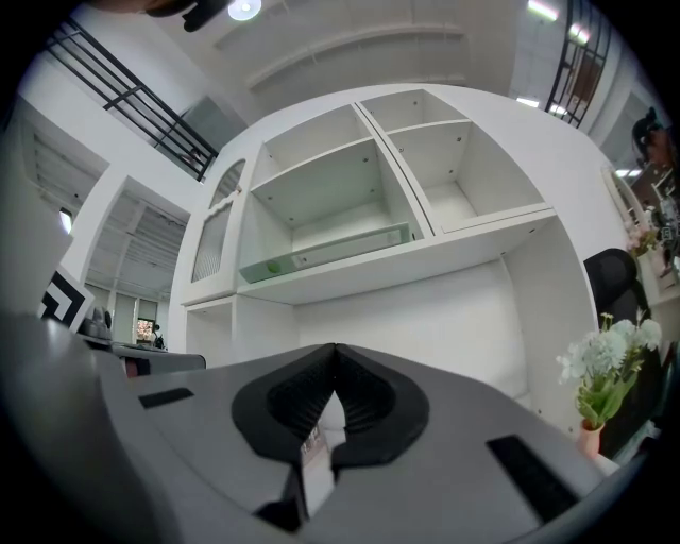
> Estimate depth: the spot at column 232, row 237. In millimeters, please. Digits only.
365
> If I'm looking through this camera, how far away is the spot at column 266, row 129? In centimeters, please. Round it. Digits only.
123
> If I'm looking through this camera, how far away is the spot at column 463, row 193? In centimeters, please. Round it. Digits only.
46
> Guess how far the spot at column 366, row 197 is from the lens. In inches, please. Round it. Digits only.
21
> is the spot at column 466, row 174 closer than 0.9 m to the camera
yes
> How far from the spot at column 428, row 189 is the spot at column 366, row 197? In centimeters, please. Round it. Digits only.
24
